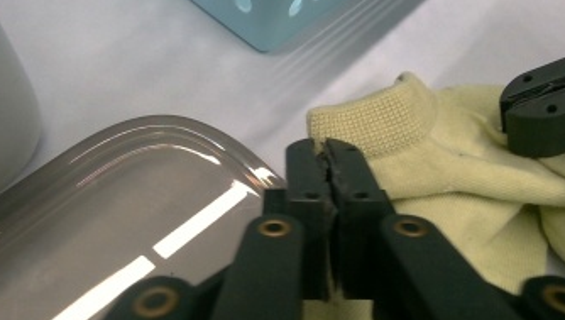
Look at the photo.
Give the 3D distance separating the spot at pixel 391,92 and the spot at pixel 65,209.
10.0 cm.
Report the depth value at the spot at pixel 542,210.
11.7 cm.
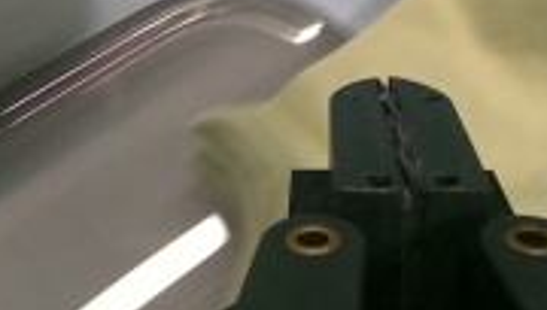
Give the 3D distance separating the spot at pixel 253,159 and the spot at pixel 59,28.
5.5 cm.
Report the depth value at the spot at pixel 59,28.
15.6 cm.
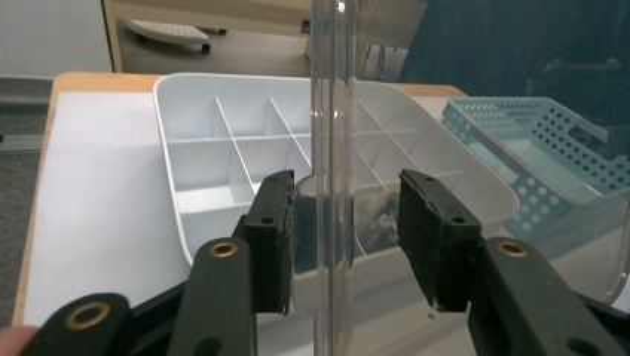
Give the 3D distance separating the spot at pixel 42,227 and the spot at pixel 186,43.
175.6 cm.
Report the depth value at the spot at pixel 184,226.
23.2 cm.
